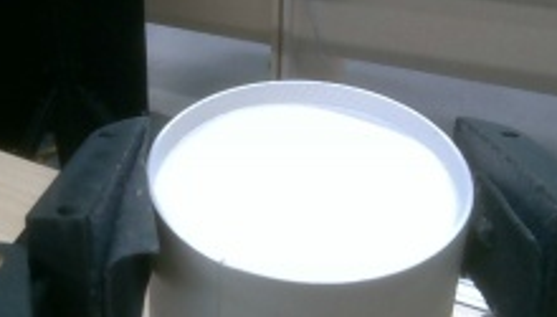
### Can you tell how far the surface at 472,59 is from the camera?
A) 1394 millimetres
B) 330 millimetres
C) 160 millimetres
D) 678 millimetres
A) 1394 millimetres

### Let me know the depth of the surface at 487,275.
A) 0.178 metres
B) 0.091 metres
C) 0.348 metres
B) 0.091 metres

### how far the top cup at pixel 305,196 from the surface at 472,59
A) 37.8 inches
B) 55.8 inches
B) 55.8 inches

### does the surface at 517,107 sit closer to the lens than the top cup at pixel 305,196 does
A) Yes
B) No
B) No

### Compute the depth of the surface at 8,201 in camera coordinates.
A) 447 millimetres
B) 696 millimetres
A) 447 millimetres

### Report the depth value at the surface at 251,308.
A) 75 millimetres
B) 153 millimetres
A) 75 millimetres

